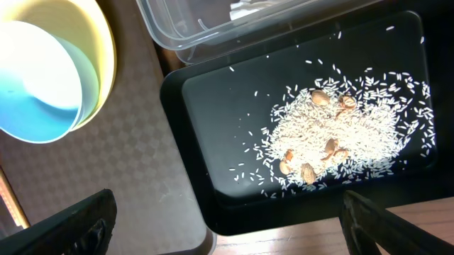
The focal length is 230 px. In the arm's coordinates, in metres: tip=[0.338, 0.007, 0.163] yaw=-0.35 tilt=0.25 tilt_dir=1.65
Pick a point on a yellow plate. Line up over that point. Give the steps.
Yellow plate: pixel (72, 18)
Where the gripper would land: (241, 126)
Error right in the image ≈ -0.189 m
Error up in the image ≈ 0.118 m
Image right, in the arm's axes = (cos(yaw), sin(yaw)) = (cos(-0.35), sin(-0.35)) = (0.939, -0.343)
Image up, in the arm's axes = (-sin(yaw), cos(yaw)) = (0.343, 0.939)
Move = error right × image right + error up × image up = -0.189 × (0.939, -0.343) + 0.118 × (0.343, 0.939) = (-0.137, 0.176) m
Target = tip + move = (0.338, 0.007) + (-0.137, 0.176) = (0.201, 0.183) m
Length of the move = √((-0.137)² + 0.176²) = 0.223 m
Already lined up (within 0.02 m)? 0.223 ≥ 0.02, so no
